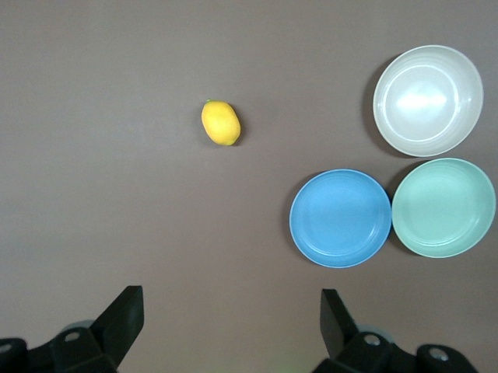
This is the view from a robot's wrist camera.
<question>To fill a windowsill from end to end, which would you need a greater number of, the blue plate seen at [340, 217] or the lemon?</question>
<answer>the lemon</answer>
<question>Which would take more copies to span the length of a table: the lemon or the blue plate seen at [340, 217]?</question>
<answer>the lemon</answer>
